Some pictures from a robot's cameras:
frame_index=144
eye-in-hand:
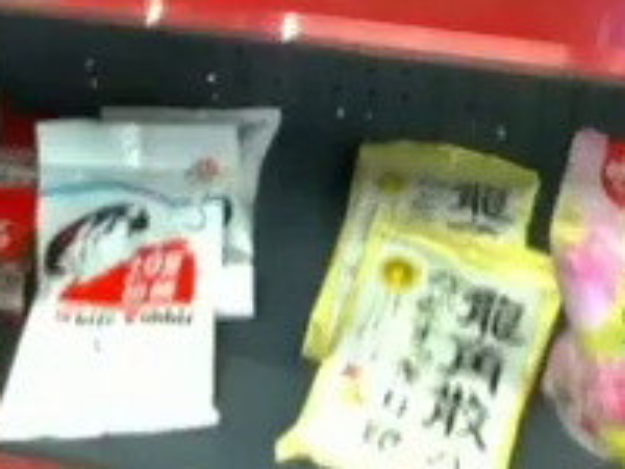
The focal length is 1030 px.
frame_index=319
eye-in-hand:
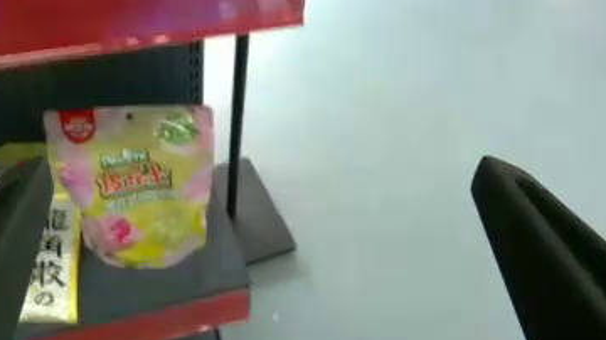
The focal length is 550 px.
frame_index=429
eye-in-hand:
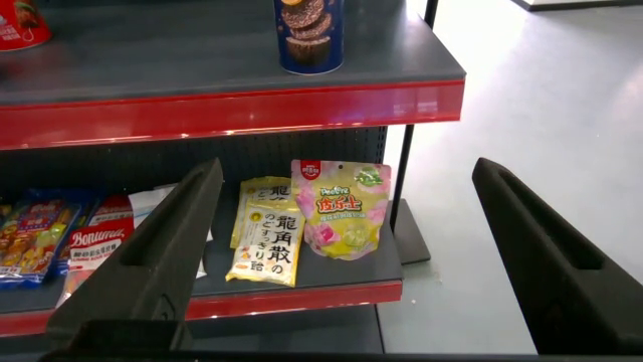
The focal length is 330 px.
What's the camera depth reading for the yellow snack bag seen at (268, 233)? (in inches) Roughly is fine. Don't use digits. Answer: twenty-seven inches
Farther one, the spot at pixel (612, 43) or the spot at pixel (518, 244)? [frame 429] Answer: the spot at pixel (612, 43)
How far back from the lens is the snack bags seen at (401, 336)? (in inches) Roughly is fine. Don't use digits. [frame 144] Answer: twenty-six inches
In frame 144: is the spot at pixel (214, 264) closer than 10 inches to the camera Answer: no
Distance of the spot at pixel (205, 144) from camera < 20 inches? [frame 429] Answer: no
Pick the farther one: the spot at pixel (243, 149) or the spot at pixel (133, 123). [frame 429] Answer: the spot at pixel (243, 149)
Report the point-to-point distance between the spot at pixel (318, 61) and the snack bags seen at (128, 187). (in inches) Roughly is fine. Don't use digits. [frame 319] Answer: fifty-two inches
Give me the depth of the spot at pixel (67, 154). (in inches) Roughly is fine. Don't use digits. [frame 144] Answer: twenty-nine inches
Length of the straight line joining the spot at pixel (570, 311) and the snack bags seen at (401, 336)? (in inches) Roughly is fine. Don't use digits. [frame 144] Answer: five inches
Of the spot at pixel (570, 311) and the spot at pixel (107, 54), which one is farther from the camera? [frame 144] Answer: the spot at pixel (107, 54)
